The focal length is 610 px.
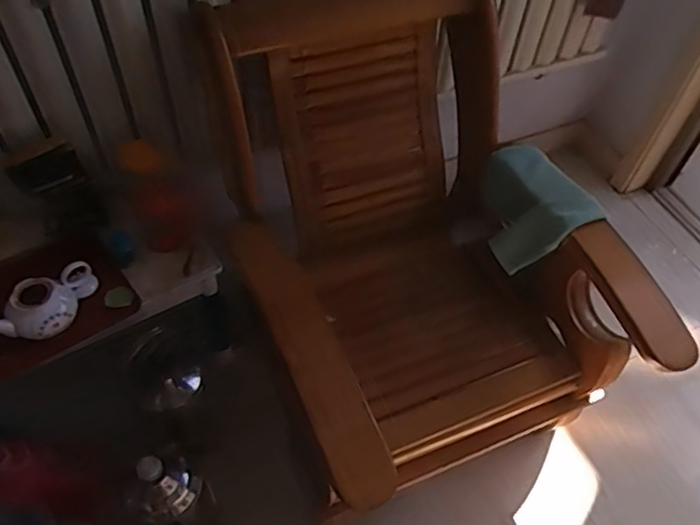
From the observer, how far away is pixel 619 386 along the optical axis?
1.71 metres

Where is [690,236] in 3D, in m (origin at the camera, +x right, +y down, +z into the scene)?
(1.190, -0.090, 2.114)

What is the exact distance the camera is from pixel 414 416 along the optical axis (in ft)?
4.11

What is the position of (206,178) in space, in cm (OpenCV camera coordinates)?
(-32.1, -18.8, 137.3)

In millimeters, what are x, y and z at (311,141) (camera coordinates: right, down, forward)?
(-84, -269, 1363)

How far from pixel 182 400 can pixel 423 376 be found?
1.670 ft

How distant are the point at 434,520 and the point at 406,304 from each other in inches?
20.52

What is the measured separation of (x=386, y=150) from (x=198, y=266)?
0.50 m

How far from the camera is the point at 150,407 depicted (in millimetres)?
1243

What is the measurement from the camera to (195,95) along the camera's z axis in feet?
4.31

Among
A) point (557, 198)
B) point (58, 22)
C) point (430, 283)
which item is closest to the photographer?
point (58, 22)

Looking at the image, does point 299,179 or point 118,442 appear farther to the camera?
point 299,179

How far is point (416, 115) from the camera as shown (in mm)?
1421

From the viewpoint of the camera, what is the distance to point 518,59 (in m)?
1.76

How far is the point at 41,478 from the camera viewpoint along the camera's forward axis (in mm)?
1185

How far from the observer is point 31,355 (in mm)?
1195

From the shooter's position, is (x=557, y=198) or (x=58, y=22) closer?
(x=58, y=22)

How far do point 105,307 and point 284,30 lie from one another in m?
0.67

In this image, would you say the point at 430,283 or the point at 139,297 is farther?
the point at 430,283

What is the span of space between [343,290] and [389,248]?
16.3 centimetres

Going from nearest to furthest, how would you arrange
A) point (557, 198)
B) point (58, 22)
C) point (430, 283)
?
1. point (58, 22)
2. point (557, 198)
3. point (430, 283)

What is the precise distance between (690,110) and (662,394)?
2.878ft

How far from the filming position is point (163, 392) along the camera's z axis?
124.0 centimetres
